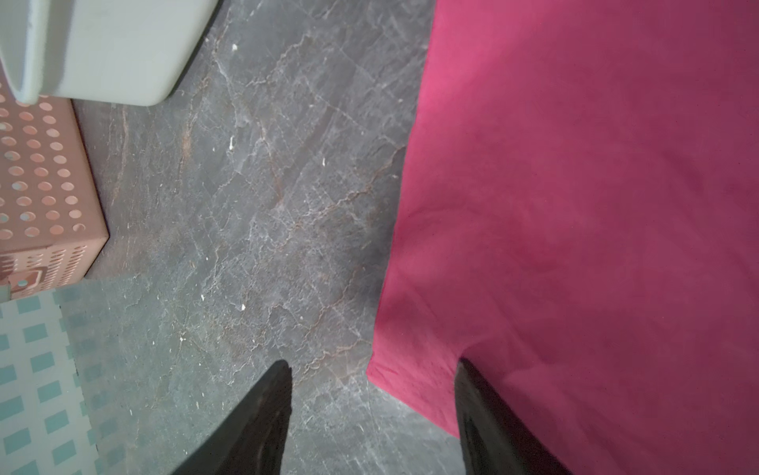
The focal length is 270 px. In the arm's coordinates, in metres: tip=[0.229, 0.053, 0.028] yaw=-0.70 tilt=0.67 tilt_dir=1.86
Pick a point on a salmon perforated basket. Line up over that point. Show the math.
Salmon perforated basket: pixel (67, 230)
Spot straight below the gripper: (393, 353)
Offset right in the image ≈ -0.362 m
Offset up in the image ≈ 0.027 m
Image right, in the arm's axes = (cos(yaw), sin(yaw)) = (cos(-0.70), sin(-0.70)) = (0.765, -0.644)
Image up, in the arm's axes = (-sin(yaw), cos(yaw)) = (0.644, 0.765)
Move = offset right × image right + offset up × image up = -0.362 × (0.765, -0.644) + 0.027 × (0.644, 0.765) = (-0.260, 0.254) m
Target = tip + move = (0.229, 0.053) + (-0.260, 0.254) = (-0.031, 0.307) m
Length of the move = √((-0.260)² + 0.254²) = 0.363 m
Lined up before the move (within 0.02 m)? 0.363 ≥ 0.02, so no
